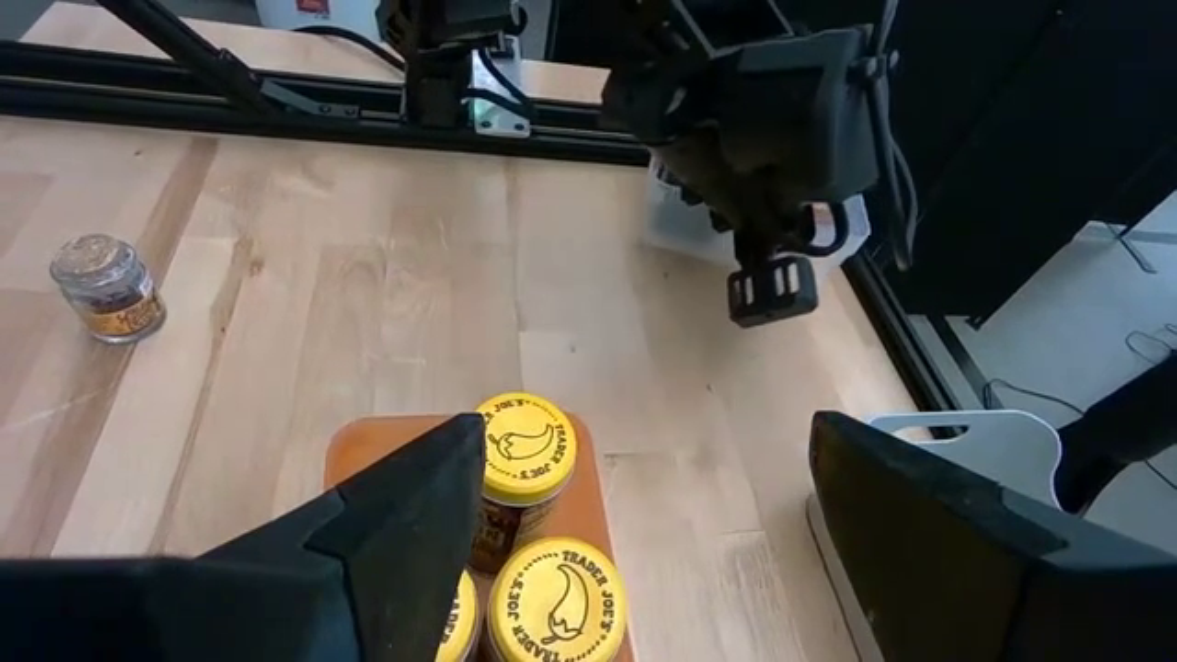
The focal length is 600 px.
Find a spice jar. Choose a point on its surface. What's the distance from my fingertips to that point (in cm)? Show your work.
Where the fingertips would meet: at (651, 436), depth ≈ 10.9 cm
Spice jar: at (100, 274), depth ≈ 32.5 cm
Ahead = object depth - fingertip depth = 32.5 - 10.9 = 21.6 cm
Right of the fingertips ≈ -28.2 cm
Down from the fingertips ≈ -5.1 cm
Total distance = √(ahead² + right² + down²) = √(21.6² + (-28.2)² + (-5.1)²) = 35.9 cm
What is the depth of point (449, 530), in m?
0.087
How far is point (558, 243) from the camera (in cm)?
49.2
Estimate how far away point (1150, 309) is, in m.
2.175
